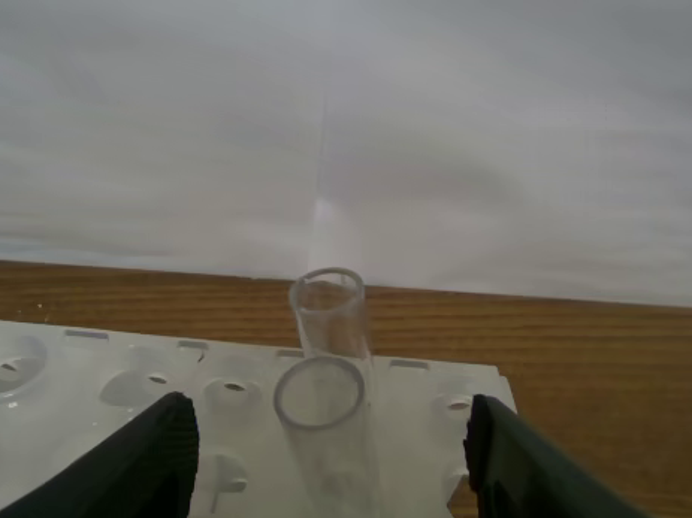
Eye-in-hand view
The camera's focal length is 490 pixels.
The white rack at 33,373 is how far from the camera? In centimetres, please. Return JSON.

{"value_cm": 13.1}

How big is the sideways gap from the hand to the white rack at 33,373, and which way? In centimetres, please. Return JSON. Count left as positive.

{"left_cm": 8.1}

